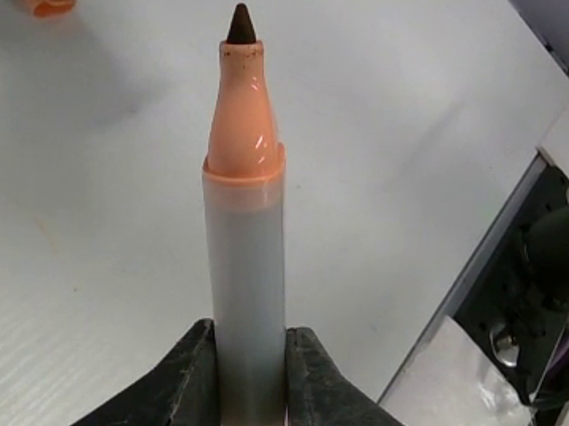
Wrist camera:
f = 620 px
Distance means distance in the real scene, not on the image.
Q: Distance, point [178, 147] to point [42, 344]? Answer in a sentence.
A: The 3D distance between point [178, 147] and point [42, 344] comes to 12.4 cm.
Q: Pick the farther one: point [560, 123] or point [178, 147]. Answer in a sentence.
A: Given point [560, 123] and point [178, 147], the farther one from the lens is point [560, 123].
Q: Can you tell how far point [488, 112] is from the camera? Answer in a sentence.
A: From where the picture was taken, point [488, 112] is about 49.9 cm away.
Q: What's the range from the camera to point [42, 344]? Answer in a sentence.
A: From where the picture was taken, point [42, 344] is about 24.6 cm away.
Q: Let me know the depth of point [290, 215]. Answer in a sentence.
A: The picture puts point [290, 215] at a depth of 34.5 cm.
Q: Okay, point [118, 112] versus point [393, 108]: which one's closer to the camera? Answer in a sentence.
A: Looking at point [118, 112] and point [393, 108], what sits nearer the lens is point [118, 112].
Q: How far are point [118, 112] and point [488, 112] from each other? Answer in a sentence.
A: The actual distance between point [118, 112] and point [488, 112] is close to 30.8 cm.
